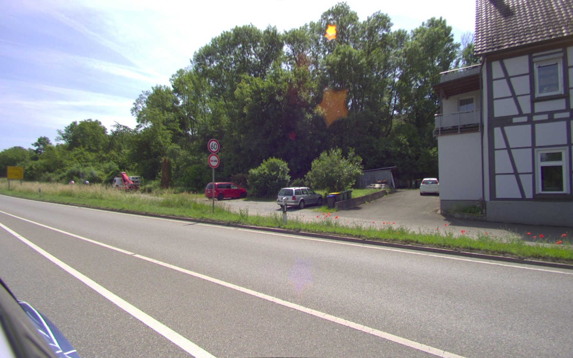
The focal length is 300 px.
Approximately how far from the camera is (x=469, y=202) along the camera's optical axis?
1651 centimetres

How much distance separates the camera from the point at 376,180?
3342 cm

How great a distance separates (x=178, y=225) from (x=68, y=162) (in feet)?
259

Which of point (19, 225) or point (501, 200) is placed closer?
point (19, 225)

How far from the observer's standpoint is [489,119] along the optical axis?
14656 mm

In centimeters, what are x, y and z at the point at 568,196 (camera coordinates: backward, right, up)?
(-1280, 1233, -76)

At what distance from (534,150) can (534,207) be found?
251cm

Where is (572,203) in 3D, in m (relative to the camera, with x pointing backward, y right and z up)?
(-12.71, 12.41, -1.04)

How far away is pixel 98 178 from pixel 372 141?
48.1 meters

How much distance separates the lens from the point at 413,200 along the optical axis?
2414 cm

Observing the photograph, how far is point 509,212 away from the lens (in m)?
13.9

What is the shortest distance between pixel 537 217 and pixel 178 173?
5259cm

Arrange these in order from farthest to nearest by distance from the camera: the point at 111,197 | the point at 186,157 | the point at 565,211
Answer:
the point at 186,157 > the point at 111,197 > the point at 565,211

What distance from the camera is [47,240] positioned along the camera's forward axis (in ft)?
26.5

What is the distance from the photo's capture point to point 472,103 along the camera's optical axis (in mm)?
18868

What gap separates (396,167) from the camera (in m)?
37.0

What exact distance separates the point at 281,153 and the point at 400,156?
1511 cm

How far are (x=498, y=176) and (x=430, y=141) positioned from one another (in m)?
27.5

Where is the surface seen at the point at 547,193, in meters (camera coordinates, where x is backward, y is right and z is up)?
(-13.29, 11.85, -0.65)

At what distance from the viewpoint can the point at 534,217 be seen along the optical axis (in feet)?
44.1

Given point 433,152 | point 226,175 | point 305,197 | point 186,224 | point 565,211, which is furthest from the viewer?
point 226,175

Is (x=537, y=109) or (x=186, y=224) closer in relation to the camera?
(x=186, y=224)

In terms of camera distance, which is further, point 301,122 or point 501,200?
point 301,122
